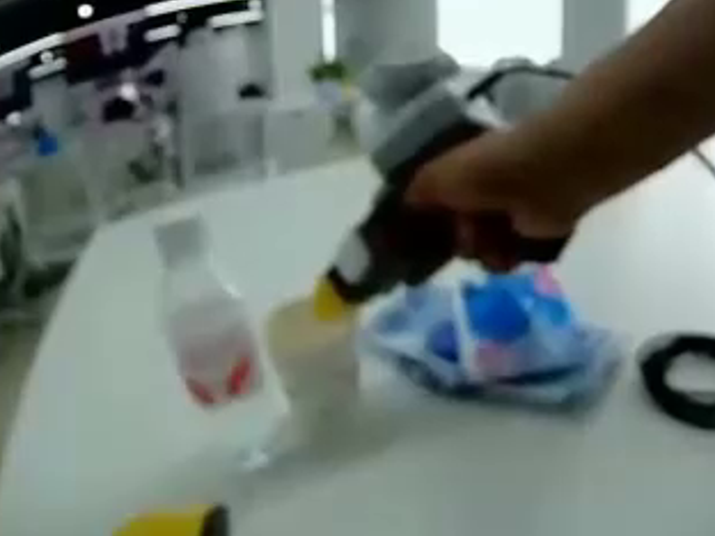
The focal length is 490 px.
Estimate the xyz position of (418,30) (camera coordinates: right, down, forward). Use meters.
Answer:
(0.491, -2.480, 4.660)

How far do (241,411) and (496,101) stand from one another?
2472 millimetres

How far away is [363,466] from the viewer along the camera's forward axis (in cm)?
30.6

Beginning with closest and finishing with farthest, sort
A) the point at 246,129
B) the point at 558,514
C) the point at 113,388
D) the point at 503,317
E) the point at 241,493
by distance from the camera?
the point at 558,514 < the point at 241,493 < the point at 503,317 < the point at 113,388 < the point at 246,129

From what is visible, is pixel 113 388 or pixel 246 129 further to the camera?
pixel 246 129

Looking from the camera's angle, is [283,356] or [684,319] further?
[684,319]

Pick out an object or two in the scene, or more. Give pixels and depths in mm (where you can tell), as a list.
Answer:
- coiled black cable (702,379)
- cup (315,360): 319 mm

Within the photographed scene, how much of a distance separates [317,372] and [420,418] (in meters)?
0.084

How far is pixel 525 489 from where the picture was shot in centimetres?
26.1

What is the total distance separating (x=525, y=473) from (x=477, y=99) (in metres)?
0.235

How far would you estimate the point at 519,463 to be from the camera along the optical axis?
0.920ft

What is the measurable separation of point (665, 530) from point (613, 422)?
0.099 meters

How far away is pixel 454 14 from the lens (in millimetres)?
4101

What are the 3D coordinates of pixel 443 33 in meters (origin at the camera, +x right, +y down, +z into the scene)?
(0.698, -2.285, 4.296)

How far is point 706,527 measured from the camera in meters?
0.193

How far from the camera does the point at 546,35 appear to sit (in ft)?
10.571

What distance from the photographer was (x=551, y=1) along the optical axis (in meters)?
3.079

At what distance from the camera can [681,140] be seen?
17.2cm
